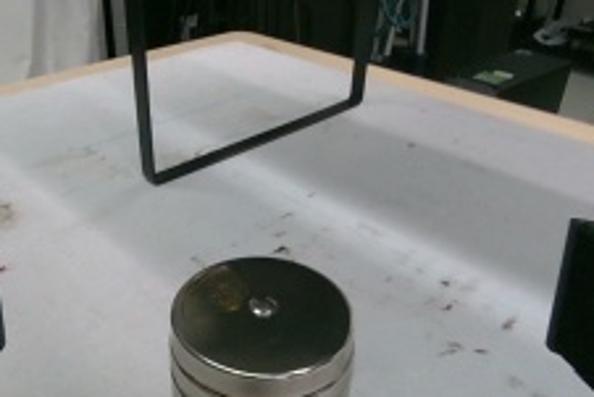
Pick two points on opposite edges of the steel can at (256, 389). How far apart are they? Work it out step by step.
True size ≈ 3.8 cm
Opposite edges: (174, 389), (348, 389)
Apparent size = 348 − 174 = 174 px
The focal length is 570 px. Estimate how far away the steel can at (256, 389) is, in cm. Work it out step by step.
Distance = focal length × true size ÷ apparent size = 570 × 3.8 ÷ 174 = 12.4 cm
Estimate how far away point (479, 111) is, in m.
0.436
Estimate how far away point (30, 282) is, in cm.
26.1
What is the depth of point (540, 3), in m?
2.985
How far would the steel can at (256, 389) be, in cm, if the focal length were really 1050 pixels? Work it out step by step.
Distance = focal length × true size ÷ apparent size = 1050 × 3.8 ÷ 174 = 22.9 cm
